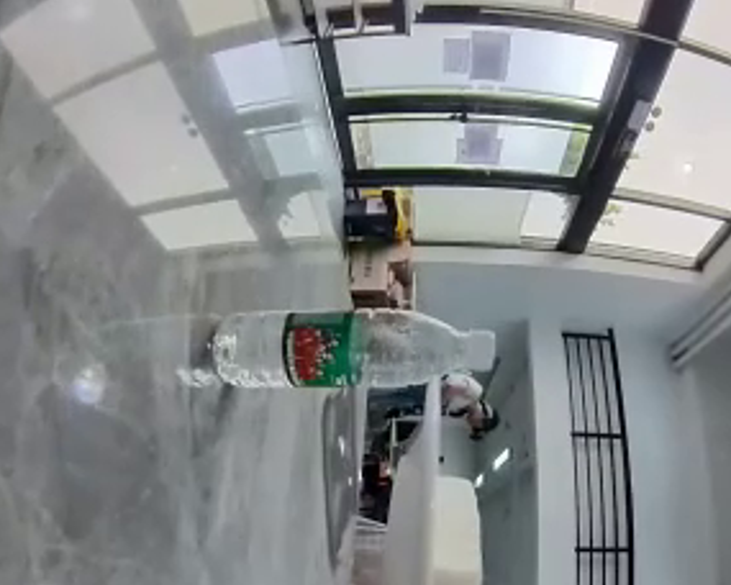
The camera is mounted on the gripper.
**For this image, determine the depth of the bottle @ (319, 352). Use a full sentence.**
Looking through the camera, the bottle @ (319, 352) is about 0.305 metres away.

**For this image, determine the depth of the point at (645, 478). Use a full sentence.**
Looking through the camera, the point at (645, 478) is about 3.908 metres away.

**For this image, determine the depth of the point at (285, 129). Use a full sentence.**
Looking through the camera, the point at (285, 129) is about 0.529 metres away.

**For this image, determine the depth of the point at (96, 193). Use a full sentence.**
Looking through the camera, the point at (96, 193) is about 0.214 metres away.

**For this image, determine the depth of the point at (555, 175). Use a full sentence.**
Looking through the camera, the point at (555, 175) is about 3.935 metres away.

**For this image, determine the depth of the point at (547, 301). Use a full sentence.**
Looking through the camera, the point at (547, 301) is about 4.883 metres away.

